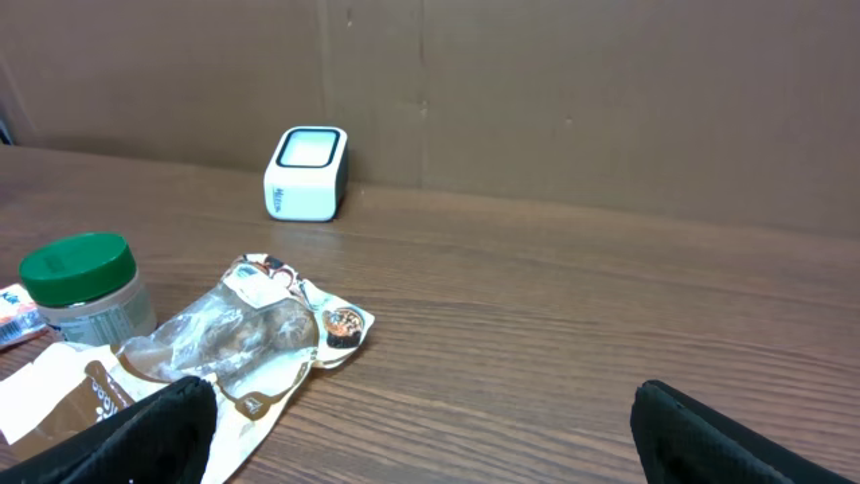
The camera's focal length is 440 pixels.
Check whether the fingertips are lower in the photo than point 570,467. No.
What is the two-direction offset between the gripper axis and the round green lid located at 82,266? You'd move 24.2 cm to the left and 7.2 cm down.
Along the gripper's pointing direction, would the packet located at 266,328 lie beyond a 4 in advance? yes
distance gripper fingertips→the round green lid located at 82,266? Estimated at 31.8 cm.
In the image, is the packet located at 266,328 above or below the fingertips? The packet located at 266,328 appears above the fingertips in the image.
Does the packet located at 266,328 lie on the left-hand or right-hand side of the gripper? Left, as far as I can tell.
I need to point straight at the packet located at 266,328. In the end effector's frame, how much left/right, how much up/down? To center the packet located at 266,328 on the tool axis, the gripper moves 12.1 cm to the left and 12.5 cm down.
